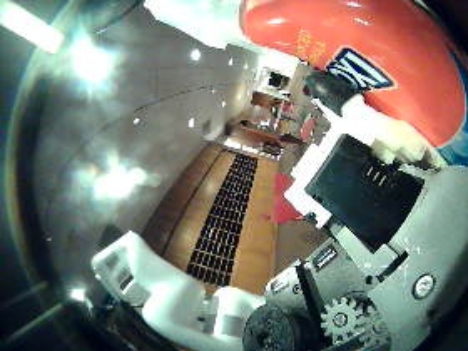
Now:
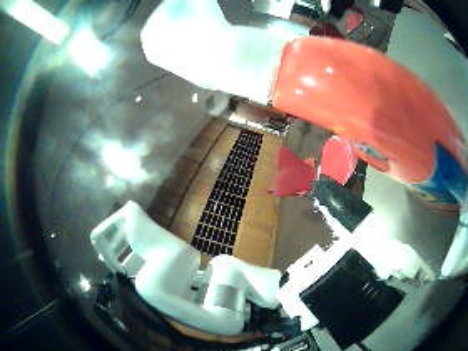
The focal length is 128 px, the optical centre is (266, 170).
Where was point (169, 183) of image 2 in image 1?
[165, 207]
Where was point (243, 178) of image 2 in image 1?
[239, 202]
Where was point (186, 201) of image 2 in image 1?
[181, 226]
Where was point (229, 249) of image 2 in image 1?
[227, 277]
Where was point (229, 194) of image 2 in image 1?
[225, 219]
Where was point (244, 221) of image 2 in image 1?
[241, 247]
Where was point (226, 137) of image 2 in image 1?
[221, 162]
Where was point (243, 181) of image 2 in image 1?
[239, 206]
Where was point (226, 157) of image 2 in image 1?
[221, 182]
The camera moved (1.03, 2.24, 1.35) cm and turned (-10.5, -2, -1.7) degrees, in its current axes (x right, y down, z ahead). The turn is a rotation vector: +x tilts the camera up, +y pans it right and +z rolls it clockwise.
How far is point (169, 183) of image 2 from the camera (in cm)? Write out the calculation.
Match in image 1: (165, 207)
Lens distortion: too large to triangulate
Depth by eye ≈ 260.3 cm
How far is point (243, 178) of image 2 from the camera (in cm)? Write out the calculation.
Match in image 1: (239, 202)
Lens distortion: small
Corrected for the turn = (239, 202) rotated by (10.5, 2, 1.7) degrees = (244, 177)
Shift in x = 244 - 243 = 1 px, too small to triangulate
Depth by eye ≈ 318.1 cm
